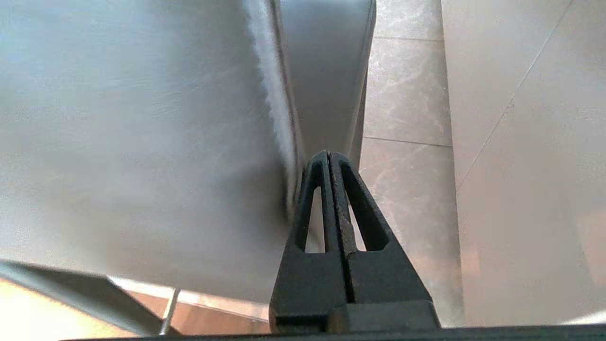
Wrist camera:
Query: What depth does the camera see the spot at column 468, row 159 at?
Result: 70.4 cm
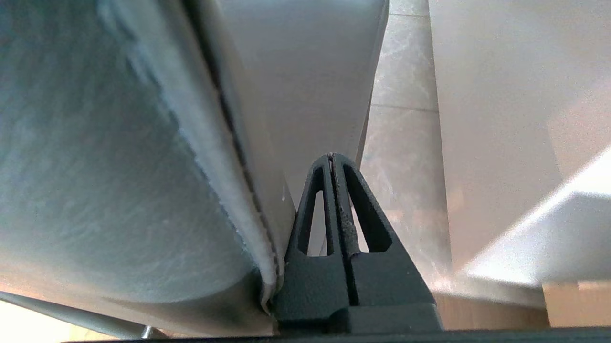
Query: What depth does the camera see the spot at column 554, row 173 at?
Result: 40.2 cm
